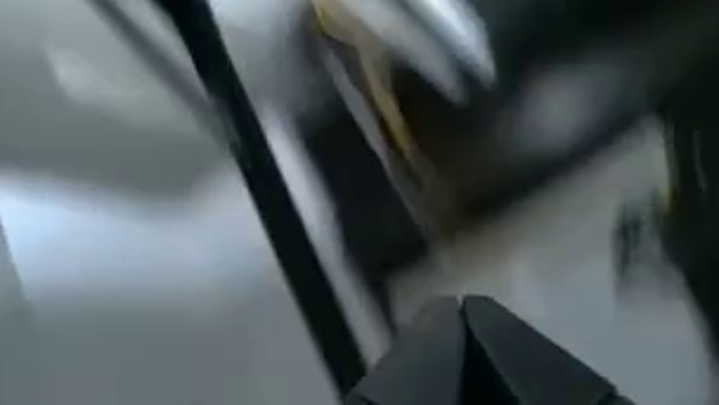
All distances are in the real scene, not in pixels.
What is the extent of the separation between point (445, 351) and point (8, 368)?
9.006ft

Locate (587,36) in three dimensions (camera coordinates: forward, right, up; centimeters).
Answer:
(300.7, 90.8, 65.6)

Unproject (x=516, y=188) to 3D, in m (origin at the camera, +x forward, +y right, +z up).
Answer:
(3.058, 0.633, 0.057)

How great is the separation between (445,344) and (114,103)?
9.858 ft

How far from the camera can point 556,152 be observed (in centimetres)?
303.8

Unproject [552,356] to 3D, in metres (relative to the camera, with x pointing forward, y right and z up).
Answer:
(0.083, 0.021, -0.017)

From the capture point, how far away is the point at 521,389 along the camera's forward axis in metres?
0.076

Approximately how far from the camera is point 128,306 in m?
2.905

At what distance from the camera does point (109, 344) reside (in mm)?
2783

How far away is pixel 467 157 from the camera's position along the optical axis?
3.082 meters

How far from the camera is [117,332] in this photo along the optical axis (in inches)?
111.07

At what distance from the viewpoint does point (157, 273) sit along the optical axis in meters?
3.054

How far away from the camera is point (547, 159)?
9.984 feet

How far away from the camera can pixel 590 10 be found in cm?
300.0

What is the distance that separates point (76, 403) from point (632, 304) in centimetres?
206.7
